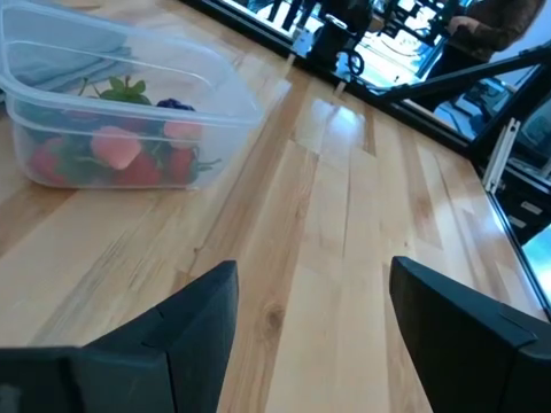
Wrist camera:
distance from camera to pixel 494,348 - 2.4 in
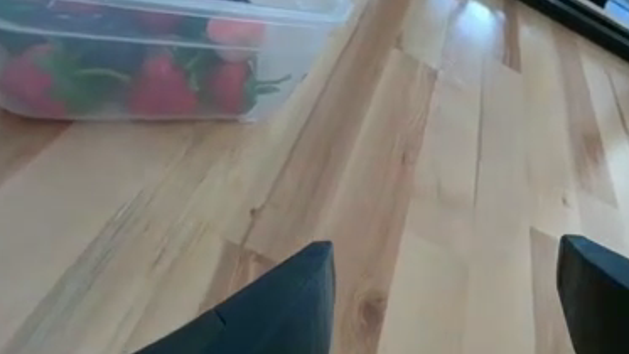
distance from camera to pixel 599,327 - 3.2 in
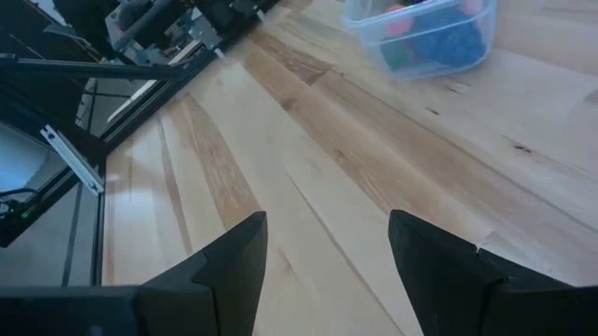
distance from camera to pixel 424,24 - 9.1 in
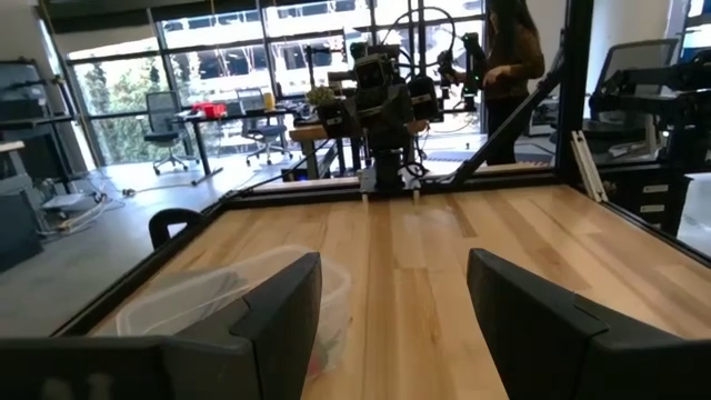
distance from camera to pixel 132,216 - 150.9 in
